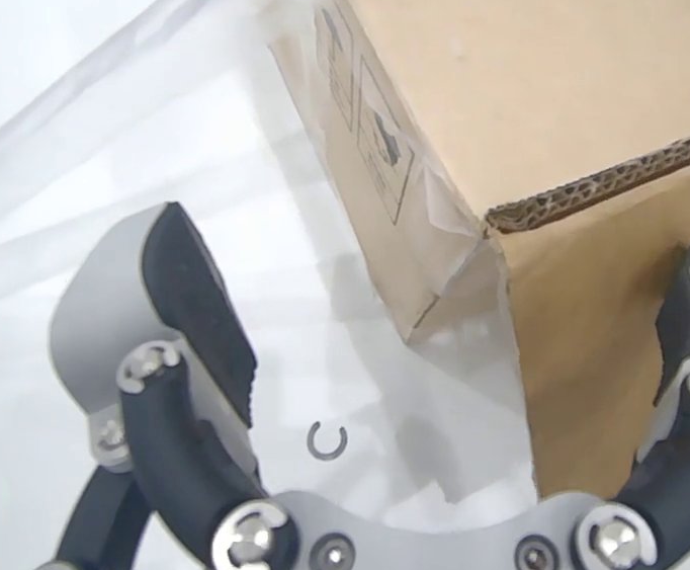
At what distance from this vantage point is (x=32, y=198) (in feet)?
0.908

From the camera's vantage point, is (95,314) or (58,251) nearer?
(95,314)

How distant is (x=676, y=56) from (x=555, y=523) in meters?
0.124

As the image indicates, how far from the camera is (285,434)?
0.804ft

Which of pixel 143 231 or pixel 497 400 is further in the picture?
pixel 497 400

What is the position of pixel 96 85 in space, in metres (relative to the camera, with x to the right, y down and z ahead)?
(-0.144, -0.115, 0.290)

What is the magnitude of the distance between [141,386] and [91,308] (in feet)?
0.059

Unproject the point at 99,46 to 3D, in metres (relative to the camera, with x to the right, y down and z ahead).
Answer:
(-0.150, -0.145, 0.302)

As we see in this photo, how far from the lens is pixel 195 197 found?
27.6 centimetres

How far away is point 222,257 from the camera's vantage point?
0.878ft

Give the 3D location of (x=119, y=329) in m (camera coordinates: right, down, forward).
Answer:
(-0.037, 0.007, 0.088)

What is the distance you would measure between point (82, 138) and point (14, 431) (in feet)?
0.496

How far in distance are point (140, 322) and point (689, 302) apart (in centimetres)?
10.3

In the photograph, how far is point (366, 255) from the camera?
249mm

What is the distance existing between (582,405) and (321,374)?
14.7cm

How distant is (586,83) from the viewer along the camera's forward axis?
0.363 ft

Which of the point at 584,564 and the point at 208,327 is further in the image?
the point at 208,327

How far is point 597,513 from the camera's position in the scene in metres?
0.060

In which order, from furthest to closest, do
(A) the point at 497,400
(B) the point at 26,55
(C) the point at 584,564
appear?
(B) the point at 26,55, (A) the point at 497,400, (C) the point at 584,564

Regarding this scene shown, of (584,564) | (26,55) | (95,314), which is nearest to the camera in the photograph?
(584,564)

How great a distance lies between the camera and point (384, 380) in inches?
9.84

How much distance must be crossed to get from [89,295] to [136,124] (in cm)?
23.0

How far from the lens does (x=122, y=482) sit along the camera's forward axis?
0.088 metres
